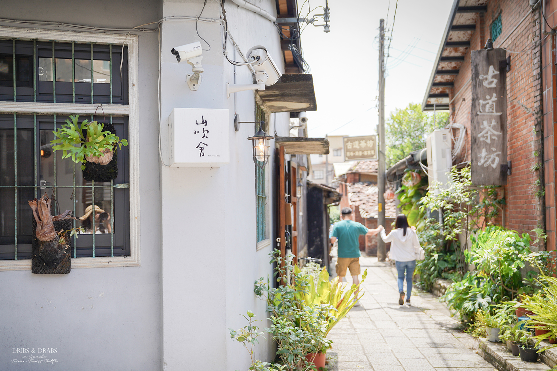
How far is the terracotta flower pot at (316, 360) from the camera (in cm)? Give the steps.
Opposite edges: (305, 357), (325, 357)
True size ≈ 24.2 cm
Size in the image = 325 - 305 = 20 px
Focal length ≈ 430 px
Depth = focal length · true size / size in the image = 430 · 24.2 / 20 = 520.3 cm
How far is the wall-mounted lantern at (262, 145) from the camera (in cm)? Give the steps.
Opposite edges: (261, 128), (262, 168)
True size ≈ 40.5 cm
Size in the image = √((262 - 261)² + (168 - 128)²) = 40 px
Depth = focal length · true size / size in the image = 430 · 40.5 / 40 = 435.4 cm
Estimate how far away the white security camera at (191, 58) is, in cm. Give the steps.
Opposite edges: (185, 44), (196, 90)
True size ≈ 36.0 cm
Size in the image = √((196 - 185)² + (90 - 44)²) = 47 px
Depth = focal length · true size / size in the image = 430 · 36.0 / 47 = 329.4 cm
